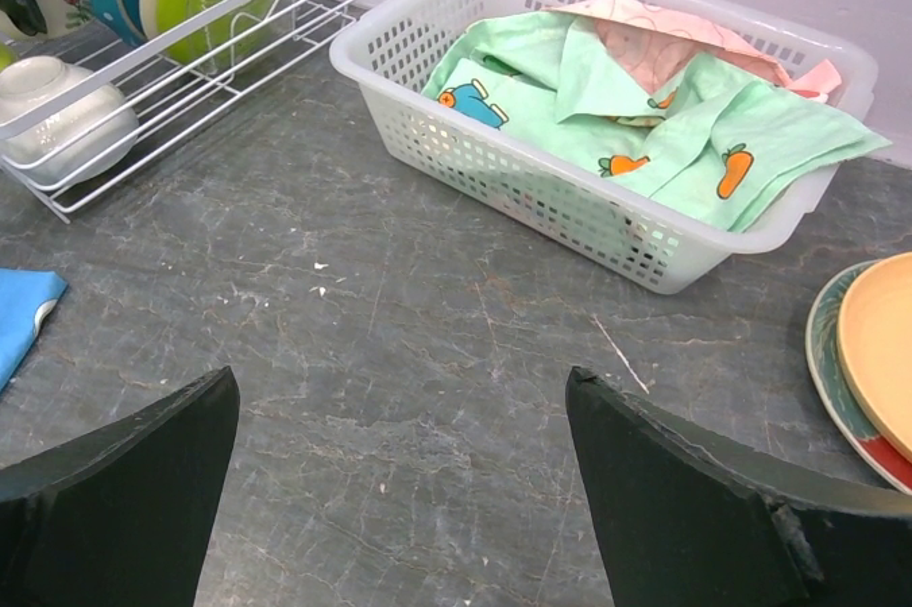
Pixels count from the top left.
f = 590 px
the cream plate at (908, 329) offset from gripper (L/R):
0.341 meters right
TCP approach distance the cream plate at (908, 329):
0.158 meters
